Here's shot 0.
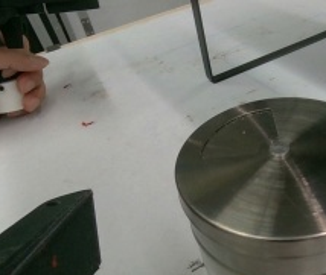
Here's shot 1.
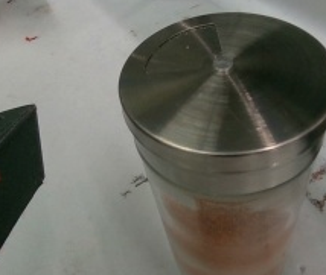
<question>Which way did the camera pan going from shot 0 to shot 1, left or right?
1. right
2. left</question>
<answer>1</answer>
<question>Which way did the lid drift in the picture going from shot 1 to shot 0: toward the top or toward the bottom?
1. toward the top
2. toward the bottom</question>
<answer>2</answer>
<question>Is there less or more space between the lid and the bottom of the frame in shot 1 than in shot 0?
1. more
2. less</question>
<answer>1</answer>
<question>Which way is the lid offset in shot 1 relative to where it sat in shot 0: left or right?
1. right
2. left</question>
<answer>2</answer>
